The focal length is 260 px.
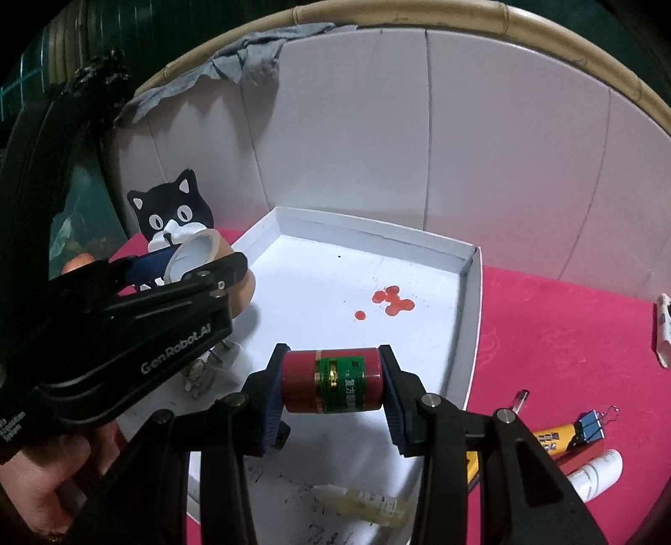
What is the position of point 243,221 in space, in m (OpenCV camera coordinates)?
(-0.130, -0.089, 0.351)

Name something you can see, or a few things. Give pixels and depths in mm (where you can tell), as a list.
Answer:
- green label (331,380): 94 mm
- white tube (596,474)
- red cloth (566,327)
- yellow tube (554,436)
- small bottle (365,503): 113 mm
- tape roll (201,251): 168 mm

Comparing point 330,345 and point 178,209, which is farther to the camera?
point 178,209

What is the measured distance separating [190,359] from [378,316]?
0.587ft

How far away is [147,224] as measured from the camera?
0.972 ft

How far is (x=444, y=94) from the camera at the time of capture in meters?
0.164

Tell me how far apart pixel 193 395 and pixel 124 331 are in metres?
0.159

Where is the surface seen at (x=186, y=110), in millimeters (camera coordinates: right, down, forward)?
(-192, -227, 241)

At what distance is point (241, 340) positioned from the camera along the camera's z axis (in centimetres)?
22.9

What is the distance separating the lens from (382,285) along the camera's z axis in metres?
0.260

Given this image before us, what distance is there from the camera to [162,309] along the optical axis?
0.082 metres

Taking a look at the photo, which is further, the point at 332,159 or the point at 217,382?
the point at 332,159

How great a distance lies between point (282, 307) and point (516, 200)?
0.866ft

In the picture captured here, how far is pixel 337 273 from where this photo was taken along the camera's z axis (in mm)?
278

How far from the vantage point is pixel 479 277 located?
0.667ft

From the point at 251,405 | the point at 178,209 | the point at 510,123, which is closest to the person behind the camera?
the point at 251,405

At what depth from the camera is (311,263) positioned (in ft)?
0.969

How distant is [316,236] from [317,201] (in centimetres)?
4.5
